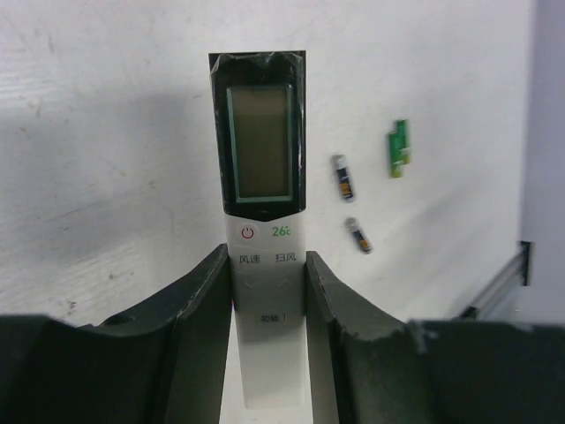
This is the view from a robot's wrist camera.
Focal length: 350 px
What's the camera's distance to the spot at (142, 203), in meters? 0.200 m
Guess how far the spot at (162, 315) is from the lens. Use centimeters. 7.8 cm
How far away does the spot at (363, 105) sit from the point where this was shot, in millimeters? 298 mm
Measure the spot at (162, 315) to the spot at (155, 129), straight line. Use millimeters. 146 mm
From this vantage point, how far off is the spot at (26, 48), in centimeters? 15.6 cm
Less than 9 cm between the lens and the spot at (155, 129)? Nope
